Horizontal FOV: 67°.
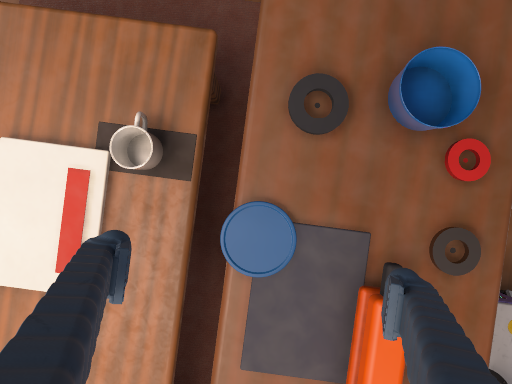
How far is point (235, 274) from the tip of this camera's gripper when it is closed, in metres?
0.265

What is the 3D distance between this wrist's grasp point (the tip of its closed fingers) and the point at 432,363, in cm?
16.7

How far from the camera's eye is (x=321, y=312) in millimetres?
547

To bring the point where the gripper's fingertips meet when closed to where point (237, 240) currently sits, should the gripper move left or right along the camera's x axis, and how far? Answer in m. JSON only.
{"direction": "left", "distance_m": 0.027}

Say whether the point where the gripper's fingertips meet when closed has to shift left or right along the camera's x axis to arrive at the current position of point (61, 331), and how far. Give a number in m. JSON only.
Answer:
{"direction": "left", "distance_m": 0.063}

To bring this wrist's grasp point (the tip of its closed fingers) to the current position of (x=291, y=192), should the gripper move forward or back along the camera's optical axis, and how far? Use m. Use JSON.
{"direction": "forward", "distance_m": 0.256}

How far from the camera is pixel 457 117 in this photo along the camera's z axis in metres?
0.509

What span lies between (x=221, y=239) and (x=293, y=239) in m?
0.102

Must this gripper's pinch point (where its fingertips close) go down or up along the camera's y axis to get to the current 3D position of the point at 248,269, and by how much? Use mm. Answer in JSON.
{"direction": "down", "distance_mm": 43}

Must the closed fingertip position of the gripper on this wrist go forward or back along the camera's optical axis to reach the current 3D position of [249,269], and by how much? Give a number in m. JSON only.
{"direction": "forward", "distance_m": 0.251}

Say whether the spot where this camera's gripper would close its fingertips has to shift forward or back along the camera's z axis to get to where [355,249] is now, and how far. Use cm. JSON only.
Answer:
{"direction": "forward", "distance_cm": 25.0}

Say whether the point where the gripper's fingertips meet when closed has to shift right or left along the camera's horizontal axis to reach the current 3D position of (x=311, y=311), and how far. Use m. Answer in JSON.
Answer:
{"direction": "right", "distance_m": 0.079}

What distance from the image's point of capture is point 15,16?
890 mm

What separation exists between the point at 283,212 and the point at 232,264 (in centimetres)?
10.3

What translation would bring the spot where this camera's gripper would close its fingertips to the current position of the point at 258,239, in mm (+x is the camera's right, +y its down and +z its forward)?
(3, 0, 250)

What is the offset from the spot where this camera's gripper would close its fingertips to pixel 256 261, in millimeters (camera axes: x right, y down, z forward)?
(0, 32, 250)

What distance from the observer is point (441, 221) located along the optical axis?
21.67 inches

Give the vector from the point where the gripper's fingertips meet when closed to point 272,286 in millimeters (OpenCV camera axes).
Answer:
(23, 68, 252)

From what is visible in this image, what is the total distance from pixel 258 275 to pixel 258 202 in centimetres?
10.3

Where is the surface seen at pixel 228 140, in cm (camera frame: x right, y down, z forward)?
(-9.5, -17.7, 132.2)
